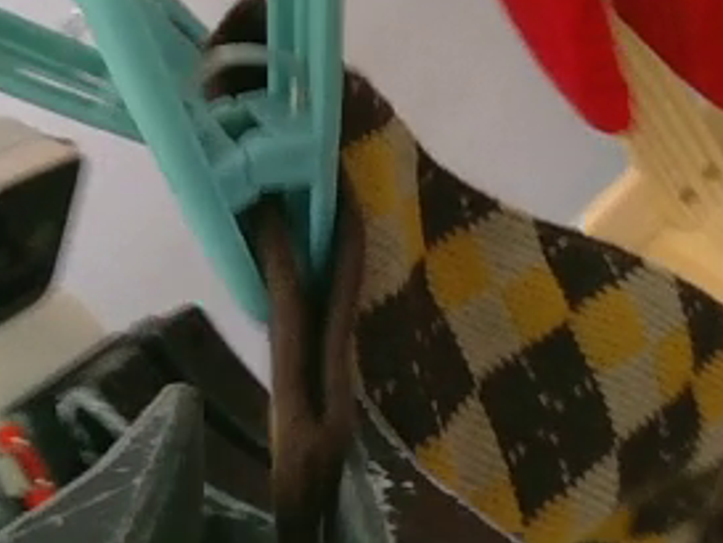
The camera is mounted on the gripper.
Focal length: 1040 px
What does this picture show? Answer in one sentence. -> A close-up from a gripper's camera shows a teal plastic clip holding dark brown fabric beside a brown, tan and yellow diamond-patterned knit, with something red and pale yellow in the upper right corner.
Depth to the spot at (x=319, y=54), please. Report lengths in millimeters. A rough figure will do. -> The distance from the camera to the spot at (x=319, y=54) comes out to 128 mm.
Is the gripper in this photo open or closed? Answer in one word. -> Open
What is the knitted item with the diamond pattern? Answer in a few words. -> An argyle sock
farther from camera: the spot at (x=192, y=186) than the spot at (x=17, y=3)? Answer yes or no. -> no
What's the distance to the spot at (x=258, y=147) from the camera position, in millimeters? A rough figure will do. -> The distance between the lens and the spot at (x=258, y=147) is 128 mm.
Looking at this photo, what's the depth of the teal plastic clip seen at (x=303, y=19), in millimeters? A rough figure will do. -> By my estimate, the teal plastic clip seen at (x=303, y=19) is 126 mm from the camera.
